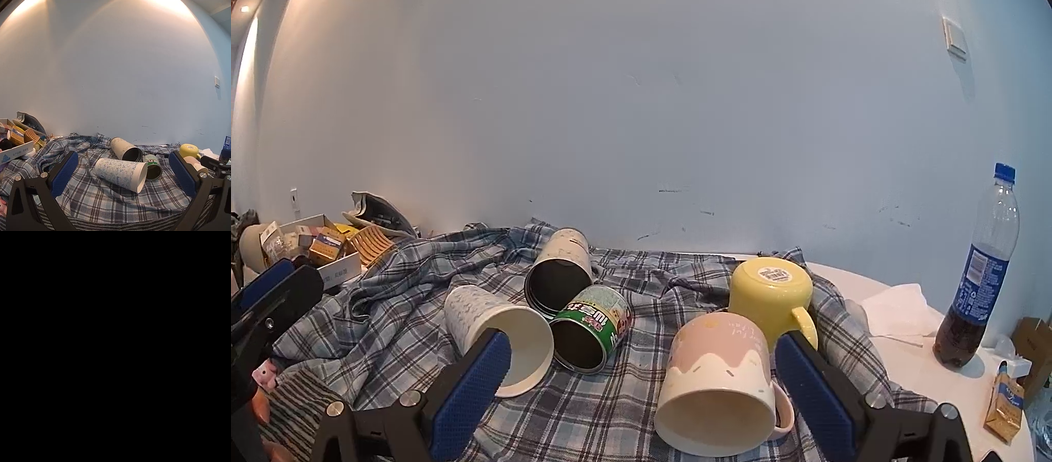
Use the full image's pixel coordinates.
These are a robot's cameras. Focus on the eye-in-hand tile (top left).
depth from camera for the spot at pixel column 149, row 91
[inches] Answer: Around 22.5 in
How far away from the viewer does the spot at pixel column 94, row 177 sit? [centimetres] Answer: Around 26.9 cm
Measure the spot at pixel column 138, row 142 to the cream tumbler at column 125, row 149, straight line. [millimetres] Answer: Around 269 mm
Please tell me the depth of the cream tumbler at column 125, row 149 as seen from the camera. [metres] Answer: Around 0.360 m
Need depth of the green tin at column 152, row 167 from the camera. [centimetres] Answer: Around 28.3 cm
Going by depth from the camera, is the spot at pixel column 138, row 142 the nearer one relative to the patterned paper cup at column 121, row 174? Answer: Nope
